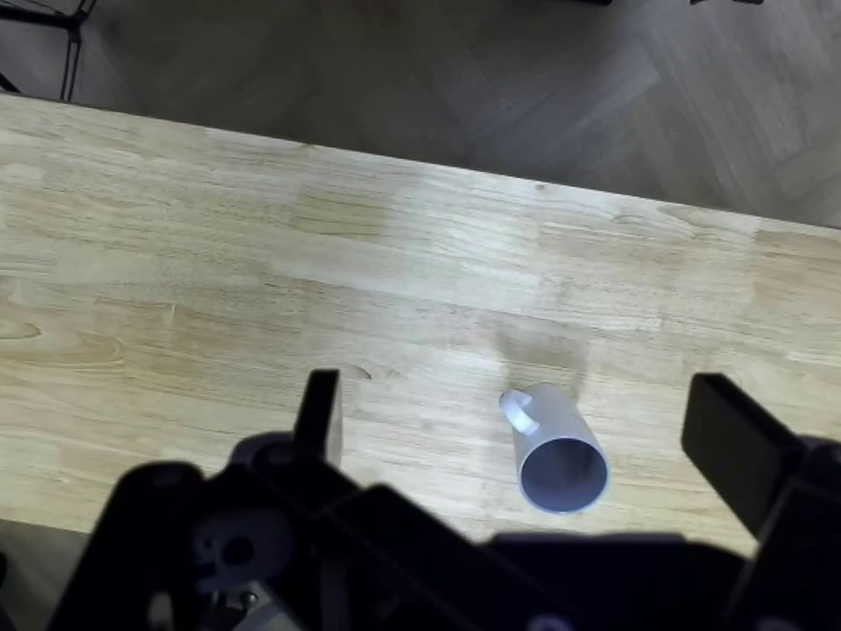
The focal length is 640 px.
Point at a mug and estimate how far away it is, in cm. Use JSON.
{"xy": [545, 420], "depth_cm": 61.4}
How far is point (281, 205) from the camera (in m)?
0.651
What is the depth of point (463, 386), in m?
0.708
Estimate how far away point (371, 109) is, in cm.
129.5
